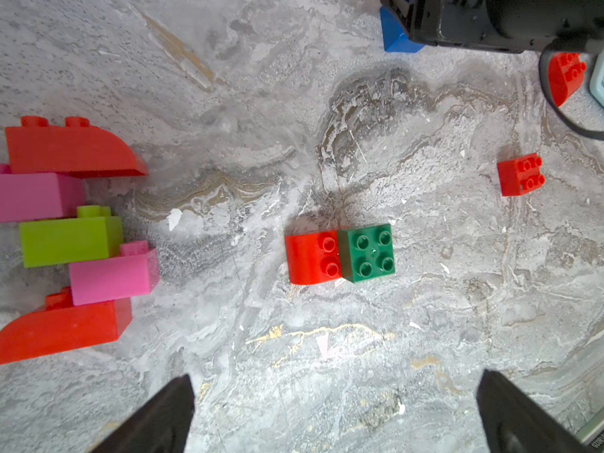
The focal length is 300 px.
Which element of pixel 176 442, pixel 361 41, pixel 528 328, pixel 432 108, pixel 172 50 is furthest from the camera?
pixel 528 328

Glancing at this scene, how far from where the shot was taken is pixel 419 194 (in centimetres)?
24.1

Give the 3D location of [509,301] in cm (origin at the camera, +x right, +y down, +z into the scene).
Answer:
(20.7, 7.0, 27.5)

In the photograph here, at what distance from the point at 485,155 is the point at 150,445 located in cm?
29.9

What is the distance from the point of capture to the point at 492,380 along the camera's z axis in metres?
0.083

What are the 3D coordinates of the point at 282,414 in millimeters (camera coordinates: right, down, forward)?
(-13, 124, 215)

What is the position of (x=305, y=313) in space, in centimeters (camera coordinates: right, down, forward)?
(0.4, 5.9, 21.8)

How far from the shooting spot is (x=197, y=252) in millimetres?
196

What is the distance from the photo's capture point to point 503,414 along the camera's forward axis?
7.6cm

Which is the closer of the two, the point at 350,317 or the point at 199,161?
the point at 199,161

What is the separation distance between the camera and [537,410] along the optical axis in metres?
0.069

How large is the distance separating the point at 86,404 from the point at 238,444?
0.093m

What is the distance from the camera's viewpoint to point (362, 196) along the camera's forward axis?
0.226m

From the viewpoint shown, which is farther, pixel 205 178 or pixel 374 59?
pixel 374 59

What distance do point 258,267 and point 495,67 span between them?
276 mm

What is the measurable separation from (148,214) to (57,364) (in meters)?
0.088

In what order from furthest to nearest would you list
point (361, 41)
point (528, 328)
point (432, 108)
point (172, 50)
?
point (528, 328), point (432, 108), point (361, 41), point (172, 50)

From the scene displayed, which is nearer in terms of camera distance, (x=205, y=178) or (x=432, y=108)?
(x=205, y=178)

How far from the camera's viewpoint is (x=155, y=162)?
0.616 ft

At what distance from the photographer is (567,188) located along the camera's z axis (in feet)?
0.969

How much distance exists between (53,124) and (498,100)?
13.25 inches

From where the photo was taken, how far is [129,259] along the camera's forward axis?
0.158 m

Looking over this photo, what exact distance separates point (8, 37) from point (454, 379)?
37.5 cm
